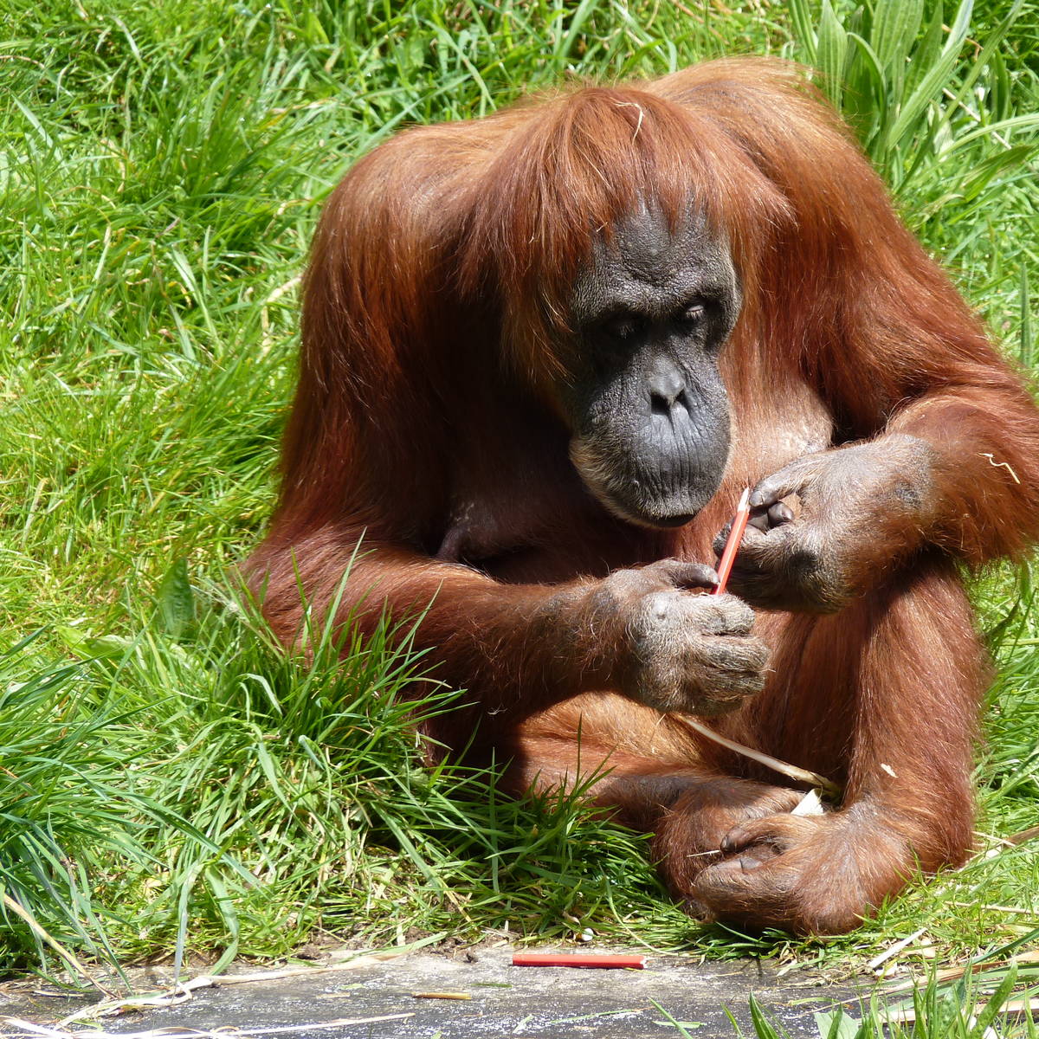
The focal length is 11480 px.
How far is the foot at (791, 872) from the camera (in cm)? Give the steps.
Edges: (692, 882), (917, 866)
Real size ≈ 15.6 cm
Size in the image = √((917 − 692)² + (882 − 866)²) = 226 px
Distance from the camera = focal length × real size / size in the image = 11480 × 15.6 / 226 = 792.4 cm
